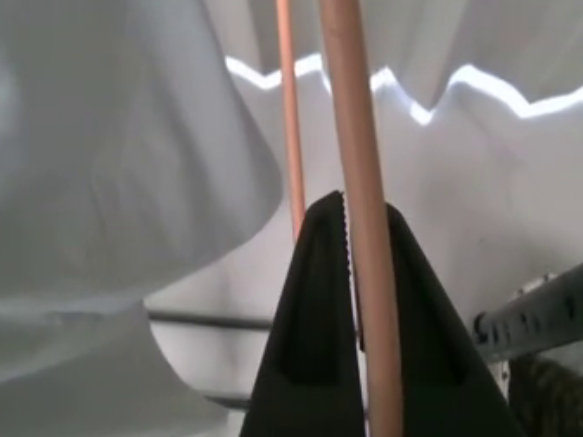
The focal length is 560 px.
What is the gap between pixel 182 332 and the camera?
1.07m

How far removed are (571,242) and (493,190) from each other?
18.2cm

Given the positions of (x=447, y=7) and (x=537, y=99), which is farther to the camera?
(x=537, y=99)

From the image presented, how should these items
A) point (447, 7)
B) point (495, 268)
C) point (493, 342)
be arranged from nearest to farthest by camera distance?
point (493, 342)
point (447, 7)
point (495, 268)

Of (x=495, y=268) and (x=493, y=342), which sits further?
(x=495, y=268)

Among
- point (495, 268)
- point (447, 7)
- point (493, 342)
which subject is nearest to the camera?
point (493, 342)

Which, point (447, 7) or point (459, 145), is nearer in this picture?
point (447, 7)

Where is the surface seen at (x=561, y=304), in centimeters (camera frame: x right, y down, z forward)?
(18.1, 5.8, 36.7)

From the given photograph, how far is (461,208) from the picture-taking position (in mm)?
1120

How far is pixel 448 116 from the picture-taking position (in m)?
1.19

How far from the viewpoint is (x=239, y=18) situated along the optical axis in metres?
1.05

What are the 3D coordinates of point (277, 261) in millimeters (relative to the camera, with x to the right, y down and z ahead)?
(-26, 85, 1108)

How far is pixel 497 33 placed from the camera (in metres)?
1.00

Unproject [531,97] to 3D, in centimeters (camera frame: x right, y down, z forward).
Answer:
(50.9, -25.6, 116.7)

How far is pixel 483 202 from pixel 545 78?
0.28 metres

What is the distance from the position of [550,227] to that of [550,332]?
0.79 meters

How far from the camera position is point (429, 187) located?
3.730 ft

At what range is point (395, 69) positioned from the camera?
111.3 centimetres

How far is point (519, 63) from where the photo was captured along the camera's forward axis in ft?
3.52

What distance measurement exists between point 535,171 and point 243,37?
2.148ft

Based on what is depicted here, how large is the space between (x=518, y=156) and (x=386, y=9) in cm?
43.7

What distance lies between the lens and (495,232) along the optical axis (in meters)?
1.10

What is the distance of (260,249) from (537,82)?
0.65m
